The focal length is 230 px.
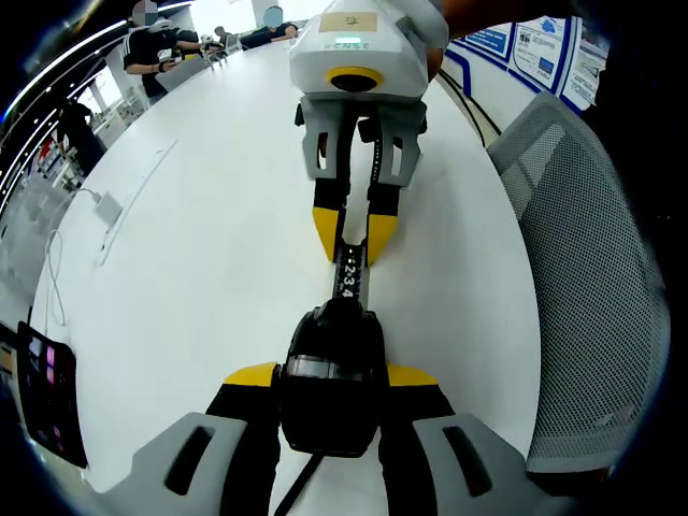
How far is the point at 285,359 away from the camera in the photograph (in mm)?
166

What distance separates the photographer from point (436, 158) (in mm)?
264

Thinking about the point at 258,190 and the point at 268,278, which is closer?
the point at 268,278

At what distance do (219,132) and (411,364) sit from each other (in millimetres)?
458

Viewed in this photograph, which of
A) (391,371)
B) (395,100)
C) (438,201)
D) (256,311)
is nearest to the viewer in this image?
(391,371)

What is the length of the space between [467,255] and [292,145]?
0.26m

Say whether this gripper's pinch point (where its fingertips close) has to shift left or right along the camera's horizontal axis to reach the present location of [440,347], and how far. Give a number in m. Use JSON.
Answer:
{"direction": "right", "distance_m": 0.081}

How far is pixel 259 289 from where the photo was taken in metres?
0.19

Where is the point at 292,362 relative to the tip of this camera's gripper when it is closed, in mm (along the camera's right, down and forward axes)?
(-21, -19, -34)

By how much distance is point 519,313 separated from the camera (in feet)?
0.56

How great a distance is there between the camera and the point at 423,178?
9.66 inches

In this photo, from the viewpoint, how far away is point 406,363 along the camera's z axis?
16.2 centimetres

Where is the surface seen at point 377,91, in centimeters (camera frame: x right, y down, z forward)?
(2.3, -9.7, 10.3)

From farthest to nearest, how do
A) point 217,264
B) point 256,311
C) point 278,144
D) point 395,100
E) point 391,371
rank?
point 278,144, point 217,264, point 256,311, point 395,100, point 391,371

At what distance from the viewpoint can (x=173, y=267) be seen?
0.679 ft

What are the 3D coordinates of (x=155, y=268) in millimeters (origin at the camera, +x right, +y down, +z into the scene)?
(-218, 8, 208)

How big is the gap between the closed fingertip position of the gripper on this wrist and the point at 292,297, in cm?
8.8

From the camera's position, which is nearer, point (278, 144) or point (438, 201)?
point (438, 201)

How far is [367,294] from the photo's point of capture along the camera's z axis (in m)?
0.19

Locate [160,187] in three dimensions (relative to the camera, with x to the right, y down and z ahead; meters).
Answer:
(-0.294, -0.122, 0.278)

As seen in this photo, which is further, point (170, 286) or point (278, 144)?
point (278, 144)

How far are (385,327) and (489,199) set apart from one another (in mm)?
207

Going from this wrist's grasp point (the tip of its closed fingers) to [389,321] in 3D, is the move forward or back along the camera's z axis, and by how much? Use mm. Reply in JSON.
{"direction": "forward", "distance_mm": 62}

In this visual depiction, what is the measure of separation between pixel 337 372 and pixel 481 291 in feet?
0.56

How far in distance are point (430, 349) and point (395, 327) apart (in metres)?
0.04

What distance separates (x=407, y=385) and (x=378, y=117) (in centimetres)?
16.3

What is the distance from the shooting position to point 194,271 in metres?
0.20
